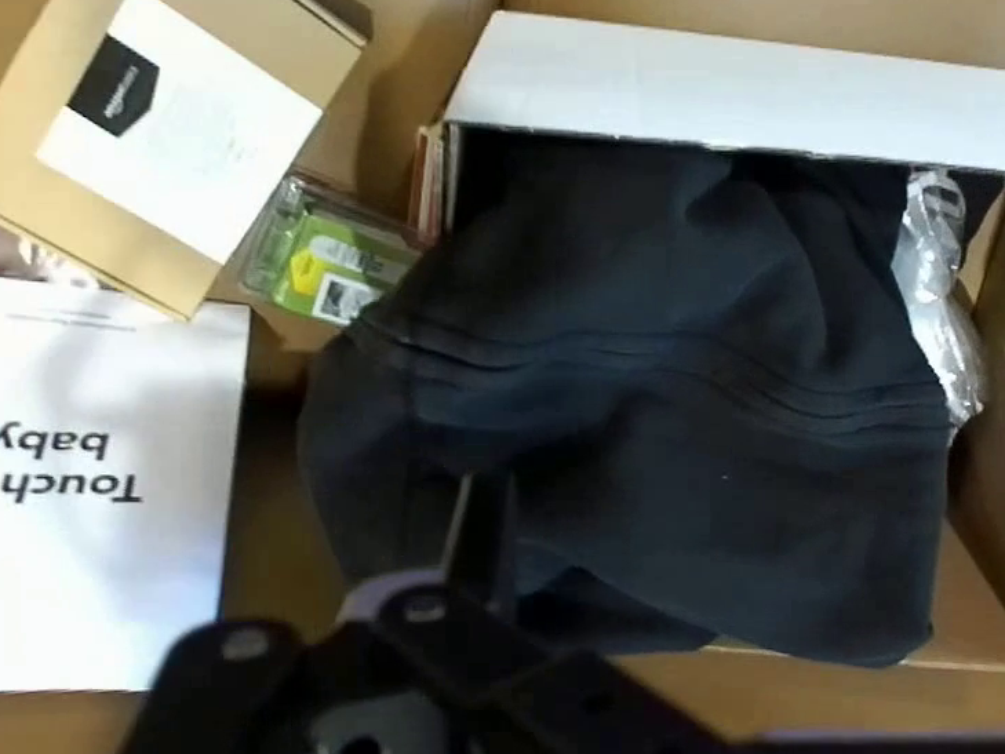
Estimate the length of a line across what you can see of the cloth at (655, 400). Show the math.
Real size ≈ 35.8 cm
Opposite edges: (310, 375), (945, 422)
Apparent size = √((945 - 310)² + (422 - 375)²) = 637 px
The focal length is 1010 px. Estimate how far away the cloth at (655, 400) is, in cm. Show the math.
Distance = focal length · real size / apparent size = 1010 · 35.8 / 637 = 56.8 cm
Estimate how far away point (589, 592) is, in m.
0.61
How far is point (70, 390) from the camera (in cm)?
67.4
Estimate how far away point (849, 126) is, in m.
0.53
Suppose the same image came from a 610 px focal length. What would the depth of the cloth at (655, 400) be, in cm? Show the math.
Distance = focal length · real size / apparent size = 610 · 35.8 / 637 = 34.3 cm
